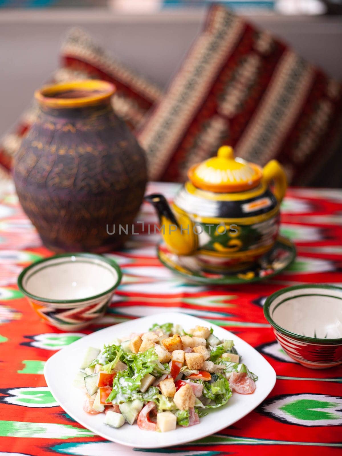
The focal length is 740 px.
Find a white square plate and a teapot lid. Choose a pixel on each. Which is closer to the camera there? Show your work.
White square plate: at (133, 434), depth ≈ 72.7 cm
Teapot lid: at (225, 173), depth ≈ 94.9 cm
Comparison: 72.7 < 94.9
Closer: white square plate
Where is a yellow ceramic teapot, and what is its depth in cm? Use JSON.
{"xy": [223, 211], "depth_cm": 93.6}
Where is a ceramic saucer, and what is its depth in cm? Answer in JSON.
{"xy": [240, 277], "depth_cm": 96.0}
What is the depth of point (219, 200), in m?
0.94
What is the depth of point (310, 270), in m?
1.01
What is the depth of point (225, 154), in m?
0.96
